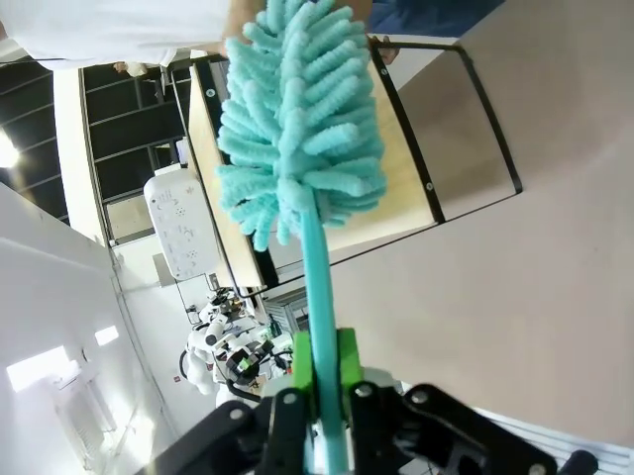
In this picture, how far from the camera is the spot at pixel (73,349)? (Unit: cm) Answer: It's 275.9 centimeters away.
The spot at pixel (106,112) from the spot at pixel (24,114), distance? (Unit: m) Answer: approx 1.624 meters
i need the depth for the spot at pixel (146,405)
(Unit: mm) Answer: Roughly 4392 millimeters from the viewpoint.
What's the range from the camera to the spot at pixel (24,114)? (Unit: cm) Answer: Estimated at 443.3 centimeters.
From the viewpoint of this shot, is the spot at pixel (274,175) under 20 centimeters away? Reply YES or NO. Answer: YES
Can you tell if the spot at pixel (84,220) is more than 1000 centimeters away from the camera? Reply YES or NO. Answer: NO
